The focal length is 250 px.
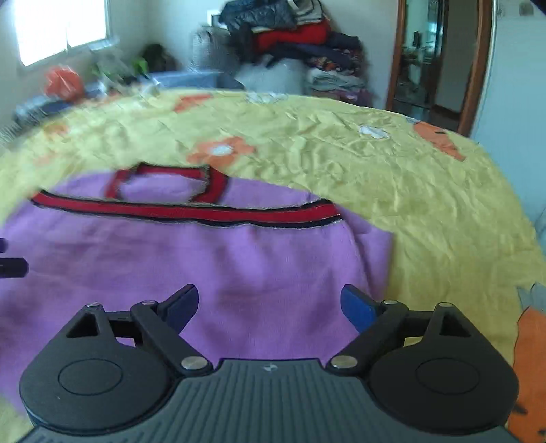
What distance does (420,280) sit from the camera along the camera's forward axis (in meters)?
0.179

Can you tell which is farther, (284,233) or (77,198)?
(77,198)

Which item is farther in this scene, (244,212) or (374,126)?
(374,126)

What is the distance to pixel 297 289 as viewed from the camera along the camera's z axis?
17.6 centimetres

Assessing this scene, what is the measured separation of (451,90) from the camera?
2536 mm

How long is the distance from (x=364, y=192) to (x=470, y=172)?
23.2cm

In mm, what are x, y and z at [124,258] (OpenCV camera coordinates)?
(-125, 24, 193)

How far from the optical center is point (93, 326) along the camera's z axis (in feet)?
0.240

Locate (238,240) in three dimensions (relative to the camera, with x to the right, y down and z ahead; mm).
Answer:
(-27, 8, 211)

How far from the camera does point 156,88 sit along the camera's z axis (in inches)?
26.80

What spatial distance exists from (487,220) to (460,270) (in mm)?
116

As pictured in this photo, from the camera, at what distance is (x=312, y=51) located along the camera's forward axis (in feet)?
4.938

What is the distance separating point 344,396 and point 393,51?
2.415m

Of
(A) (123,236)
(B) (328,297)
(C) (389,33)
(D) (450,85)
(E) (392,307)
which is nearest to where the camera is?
(E) (392,307)

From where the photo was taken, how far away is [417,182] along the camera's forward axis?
0.283 metres

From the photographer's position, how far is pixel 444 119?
269.9 centimetres

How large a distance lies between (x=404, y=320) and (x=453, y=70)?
13.363ft

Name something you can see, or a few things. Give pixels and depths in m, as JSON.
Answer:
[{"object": "doorway", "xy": [429, 57], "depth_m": 2.542}, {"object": "bedspread", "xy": [375, 177], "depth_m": 0.291}]
